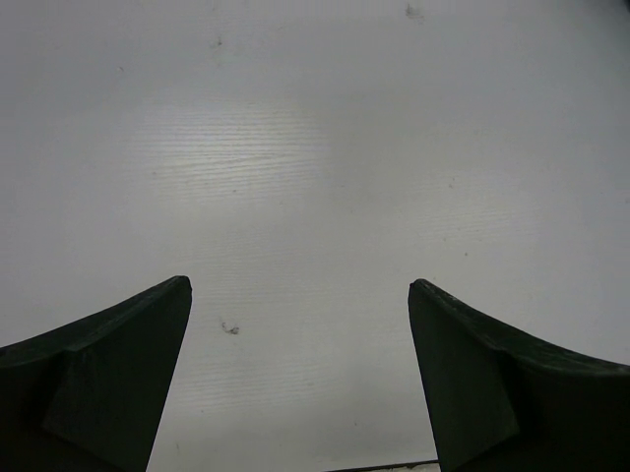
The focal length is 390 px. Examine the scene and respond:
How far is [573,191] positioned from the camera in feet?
1.245

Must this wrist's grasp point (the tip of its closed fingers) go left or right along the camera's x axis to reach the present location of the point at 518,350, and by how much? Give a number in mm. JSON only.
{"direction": "right", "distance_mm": 49}

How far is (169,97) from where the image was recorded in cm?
36.1

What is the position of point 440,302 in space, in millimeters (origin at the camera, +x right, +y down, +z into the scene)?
(39, 18, 114)

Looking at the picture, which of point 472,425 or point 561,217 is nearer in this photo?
point 472,425

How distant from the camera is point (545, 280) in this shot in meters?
0.374

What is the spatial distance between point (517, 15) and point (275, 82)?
0.836 ft

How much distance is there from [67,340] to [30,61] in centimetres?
39.2

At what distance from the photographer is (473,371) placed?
0.293ft

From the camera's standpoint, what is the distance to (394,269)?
36.6 cm

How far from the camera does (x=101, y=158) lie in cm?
35.5

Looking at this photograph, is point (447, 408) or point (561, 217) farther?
point (561, 217)

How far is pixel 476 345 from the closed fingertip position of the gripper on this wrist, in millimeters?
76

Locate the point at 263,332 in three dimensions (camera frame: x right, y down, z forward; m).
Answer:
(-0.044, 0.084, 0.357)

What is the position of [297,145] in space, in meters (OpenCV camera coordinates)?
(-0.013, -0.092, 0.366)

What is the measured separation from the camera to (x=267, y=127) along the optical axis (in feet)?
1.196

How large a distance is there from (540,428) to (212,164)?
0.340 meters

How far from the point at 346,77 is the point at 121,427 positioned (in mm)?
354

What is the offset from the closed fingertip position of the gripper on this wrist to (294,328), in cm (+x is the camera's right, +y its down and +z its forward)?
(-1.0, 6.4, 20.9)

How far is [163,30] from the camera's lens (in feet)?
1.190

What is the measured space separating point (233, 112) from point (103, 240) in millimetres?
169

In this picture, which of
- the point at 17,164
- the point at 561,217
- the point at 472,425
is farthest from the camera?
the point at 561,217

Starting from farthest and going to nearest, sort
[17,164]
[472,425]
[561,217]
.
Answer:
1. [561,217]
2. [17,164]
3. [472,425]

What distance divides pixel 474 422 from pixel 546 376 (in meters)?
0.034

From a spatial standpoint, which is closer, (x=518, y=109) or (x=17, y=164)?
(x=17, y=164)

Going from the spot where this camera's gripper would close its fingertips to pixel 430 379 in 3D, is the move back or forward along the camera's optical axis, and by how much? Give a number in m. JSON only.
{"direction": "back", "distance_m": 0.028}

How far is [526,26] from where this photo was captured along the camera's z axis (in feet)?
1.259
